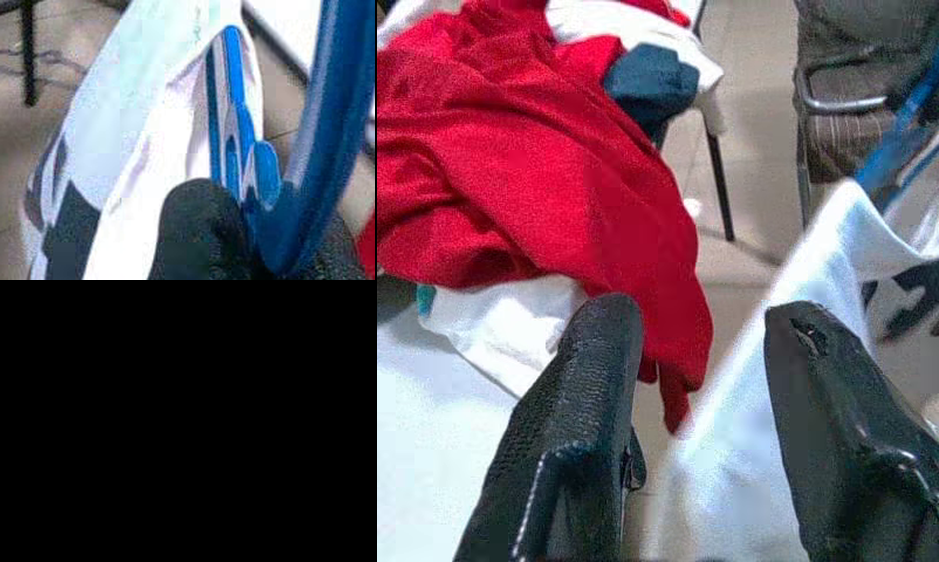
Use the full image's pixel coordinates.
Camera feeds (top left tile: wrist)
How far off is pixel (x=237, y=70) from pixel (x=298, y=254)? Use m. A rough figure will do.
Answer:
around 0.08m
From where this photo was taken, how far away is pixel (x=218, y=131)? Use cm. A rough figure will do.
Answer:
around 14cm
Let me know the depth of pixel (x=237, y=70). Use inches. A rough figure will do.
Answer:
around 5in
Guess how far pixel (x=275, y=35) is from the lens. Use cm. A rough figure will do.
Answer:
around 36cm
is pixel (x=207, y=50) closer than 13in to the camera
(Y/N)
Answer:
Y
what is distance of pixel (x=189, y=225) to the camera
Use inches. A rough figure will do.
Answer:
around 3in
